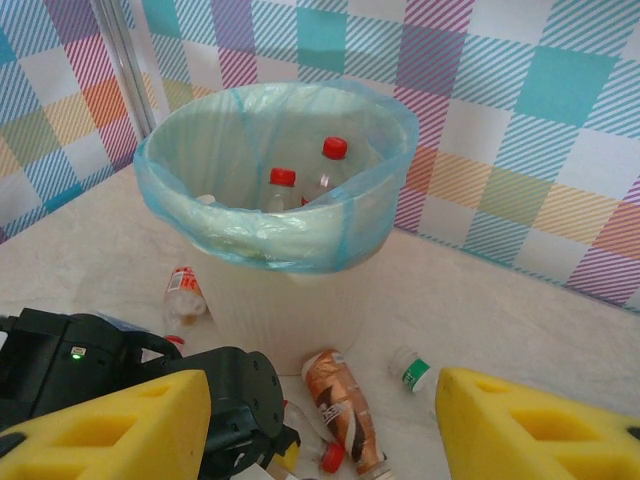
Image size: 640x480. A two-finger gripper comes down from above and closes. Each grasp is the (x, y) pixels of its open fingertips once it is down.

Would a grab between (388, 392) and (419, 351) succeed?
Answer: Yes

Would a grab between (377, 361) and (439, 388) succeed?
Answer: No

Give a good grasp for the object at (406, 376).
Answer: [[399, 394], [433, 372]]

